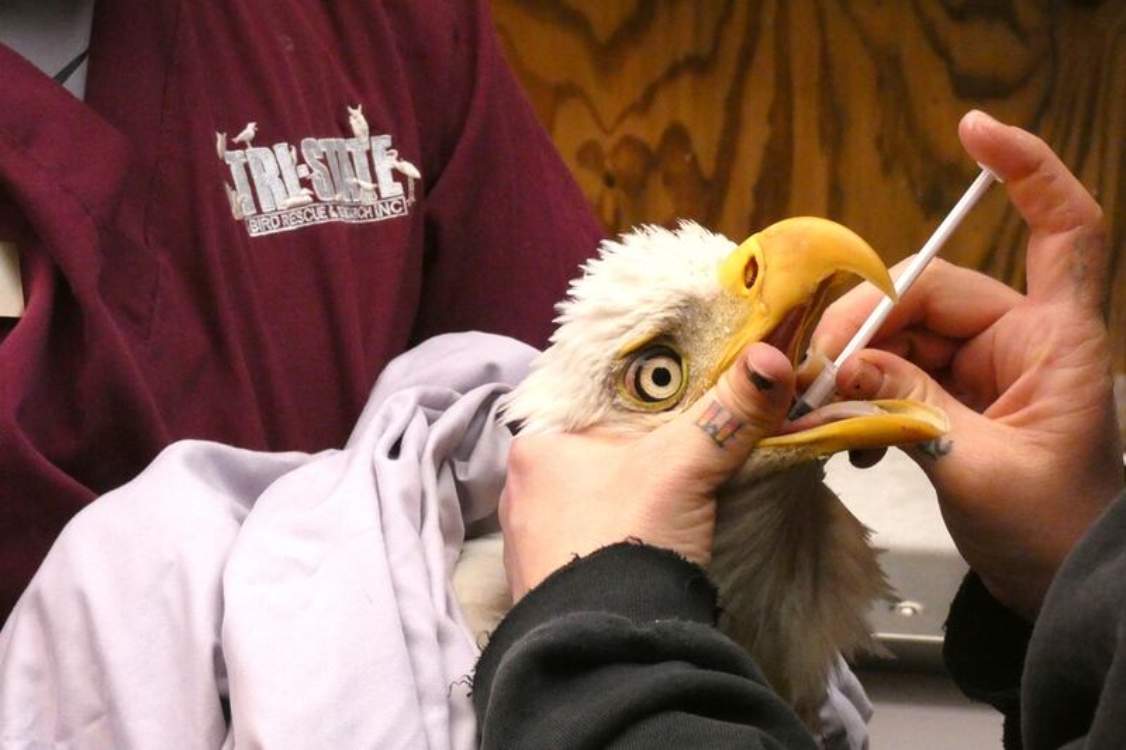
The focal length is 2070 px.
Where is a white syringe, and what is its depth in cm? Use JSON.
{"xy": [886, 303], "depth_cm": 69.9}
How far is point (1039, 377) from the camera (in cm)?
68.3
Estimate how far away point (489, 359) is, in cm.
77.8
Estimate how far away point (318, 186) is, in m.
0.804
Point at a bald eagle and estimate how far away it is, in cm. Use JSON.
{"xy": [670, 365], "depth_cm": 67.3}
